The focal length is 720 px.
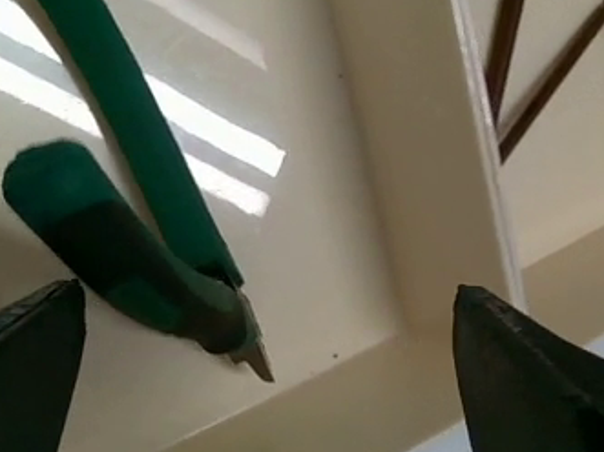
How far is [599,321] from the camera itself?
10.69 inches

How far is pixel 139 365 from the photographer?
0.25 metres

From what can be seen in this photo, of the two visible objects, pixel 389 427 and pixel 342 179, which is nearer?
pixel 389 427

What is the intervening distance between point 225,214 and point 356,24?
0.08 meters

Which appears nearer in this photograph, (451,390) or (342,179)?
(451,390)

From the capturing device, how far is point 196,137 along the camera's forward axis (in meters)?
0.25

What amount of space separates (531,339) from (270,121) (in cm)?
17.0

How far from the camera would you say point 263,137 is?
0.26 metres

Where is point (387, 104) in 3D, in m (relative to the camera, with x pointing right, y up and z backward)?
(0.031, 0.044, -0.260)

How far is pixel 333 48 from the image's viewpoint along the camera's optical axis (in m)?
0.27

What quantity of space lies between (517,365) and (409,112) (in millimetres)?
157

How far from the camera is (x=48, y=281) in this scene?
0.23m

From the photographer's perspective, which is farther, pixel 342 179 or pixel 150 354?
pixel 342 179

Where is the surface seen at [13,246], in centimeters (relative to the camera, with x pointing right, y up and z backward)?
(-9.2, -0.7, -22.6)

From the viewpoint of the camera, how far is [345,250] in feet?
0.94

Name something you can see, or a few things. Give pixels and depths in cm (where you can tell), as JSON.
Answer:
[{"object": "cream tray", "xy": [362, 50], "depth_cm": 26.3}, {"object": "dark L-shaped hex key", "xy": [517, 4], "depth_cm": 30.5}, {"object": "thin dark rod", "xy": [557, 81], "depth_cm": 32.2}, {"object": "green-handled pliers", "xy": [108, 226]}]

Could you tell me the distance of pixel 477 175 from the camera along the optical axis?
0.23m

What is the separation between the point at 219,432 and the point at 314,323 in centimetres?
5.5
